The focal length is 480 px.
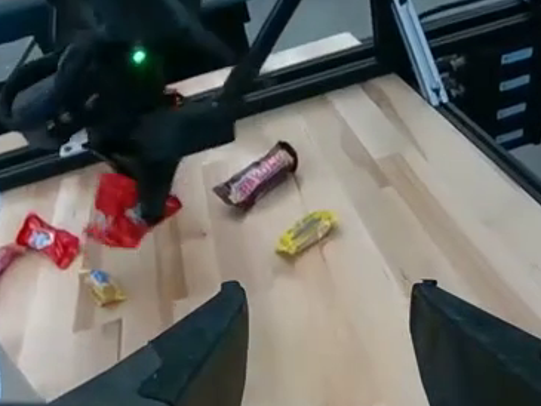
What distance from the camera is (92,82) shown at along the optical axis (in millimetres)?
317

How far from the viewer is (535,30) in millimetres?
627

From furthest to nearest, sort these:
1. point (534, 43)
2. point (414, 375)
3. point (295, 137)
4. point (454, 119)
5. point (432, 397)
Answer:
point (534, 43)
point (295, 137)
point (454, 119)
point (414, 375)
point (432, 397)

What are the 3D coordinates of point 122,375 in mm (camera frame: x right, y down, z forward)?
(-20, 23, 65)

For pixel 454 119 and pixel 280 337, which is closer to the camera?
pixel 280 337

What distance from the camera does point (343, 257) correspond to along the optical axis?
1.306ft

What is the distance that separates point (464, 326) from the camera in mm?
80

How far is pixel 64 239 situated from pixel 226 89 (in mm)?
267

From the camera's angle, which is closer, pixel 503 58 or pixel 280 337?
pixel 280 337

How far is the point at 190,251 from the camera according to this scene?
44.7cm

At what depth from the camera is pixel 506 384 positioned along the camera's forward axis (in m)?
0.066

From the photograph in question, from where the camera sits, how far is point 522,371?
0.064 meters

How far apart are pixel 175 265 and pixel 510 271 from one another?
0.278 m

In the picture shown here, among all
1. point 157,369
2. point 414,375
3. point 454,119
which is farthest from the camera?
point 454,119

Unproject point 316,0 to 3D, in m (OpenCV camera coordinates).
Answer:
(0.292, -1.273, 3.057)

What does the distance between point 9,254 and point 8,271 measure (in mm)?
19

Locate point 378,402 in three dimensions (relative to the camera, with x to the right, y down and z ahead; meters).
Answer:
(0.068, 0.125, 0.294)

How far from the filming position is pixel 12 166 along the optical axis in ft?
2.062

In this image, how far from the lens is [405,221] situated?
1.354ft

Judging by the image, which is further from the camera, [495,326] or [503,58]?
[503,58]

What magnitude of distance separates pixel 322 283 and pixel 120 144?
0.185 m

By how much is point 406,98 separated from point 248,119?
198mm

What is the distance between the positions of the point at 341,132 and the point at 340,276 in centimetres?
21.7
